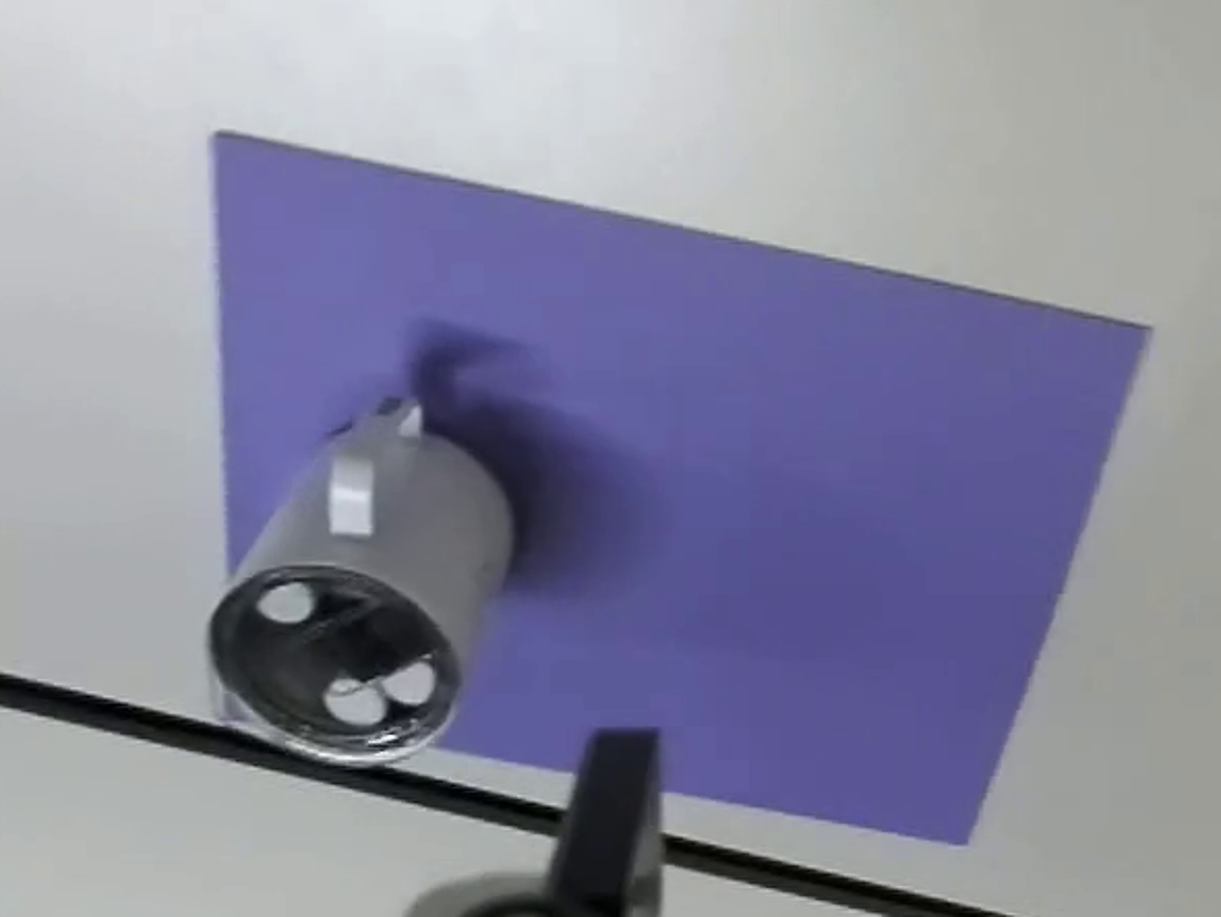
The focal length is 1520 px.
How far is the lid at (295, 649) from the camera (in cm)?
50.1
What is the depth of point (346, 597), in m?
0.505
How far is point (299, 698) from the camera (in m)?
0.529
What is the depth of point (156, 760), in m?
0.681
